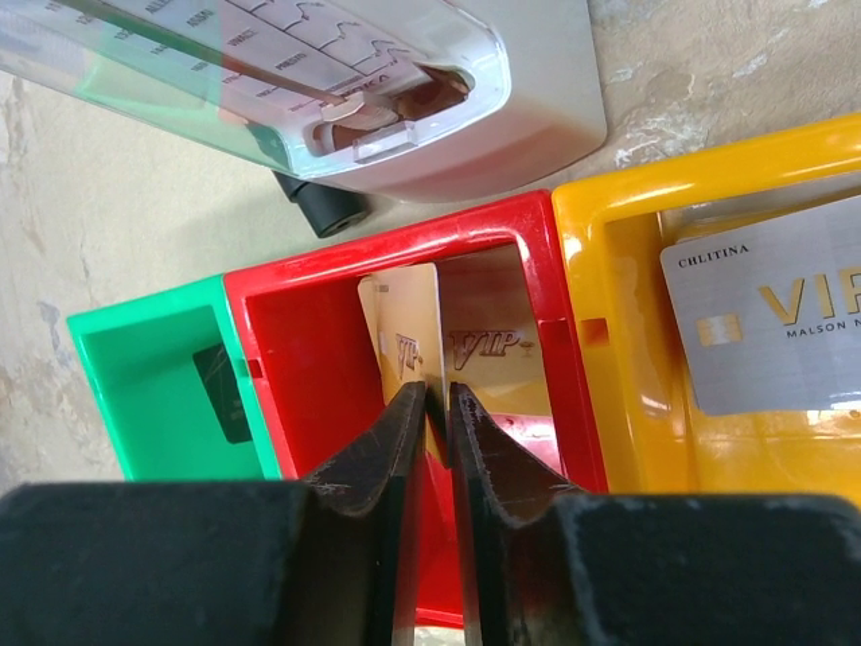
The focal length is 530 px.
The lateral shift required before the jaws line up with the green bin at 148,390 is 14.6 centimeters to the left.
Along where the gripper points, the separation between its tips and the pale grey card at 767,323 is 1.3 centimeters.
Compared with the jaws, the yellow bin at 632,202 is off to the right.
The z-distance from the camera to the yellow bin at 632,202 is 11.3 centimeters.
The left/right gap between the gripper fingers and the pale grey card at 767,323 measures 9.2 centimeters to the right.
